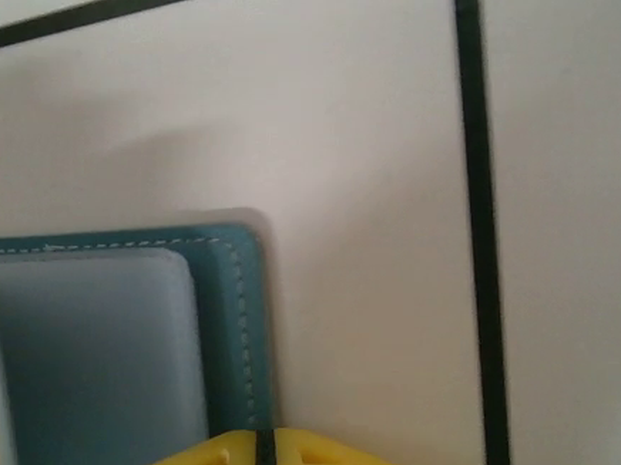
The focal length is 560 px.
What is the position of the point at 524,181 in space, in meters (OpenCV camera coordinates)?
(0.031, -0.007, 0.084)

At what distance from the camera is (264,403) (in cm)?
9.8

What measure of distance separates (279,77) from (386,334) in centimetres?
4.5

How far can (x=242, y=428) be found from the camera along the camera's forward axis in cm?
9.9

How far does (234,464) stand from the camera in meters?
0.076

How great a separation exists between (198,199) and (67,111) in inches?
1.23

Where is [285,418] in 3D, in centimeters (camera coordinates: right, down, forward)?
(-0.4, 3.3, 9.9)

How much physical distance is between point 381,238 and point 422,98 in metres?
0.022

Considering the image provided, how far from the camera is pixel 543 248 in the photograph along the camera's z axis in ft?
0.278

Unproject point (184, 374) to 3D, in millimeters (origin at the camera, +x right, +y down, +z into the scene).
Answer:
(-22, 25, 96)

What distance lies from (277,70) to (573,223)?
5.0 cm

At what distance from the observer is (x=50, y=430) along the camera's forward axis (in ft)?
0.332

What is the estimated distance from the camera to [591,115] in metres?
0.081

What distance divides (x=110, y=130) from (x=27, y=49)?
2.4 cm

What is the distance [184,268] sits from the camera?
0.314 ft

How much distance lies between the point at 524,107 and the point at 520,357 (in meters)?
0.037

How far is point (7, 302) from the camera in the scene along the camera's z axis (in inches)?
3.90

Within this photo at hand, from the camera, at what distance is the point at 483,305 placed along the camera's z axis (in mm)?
88
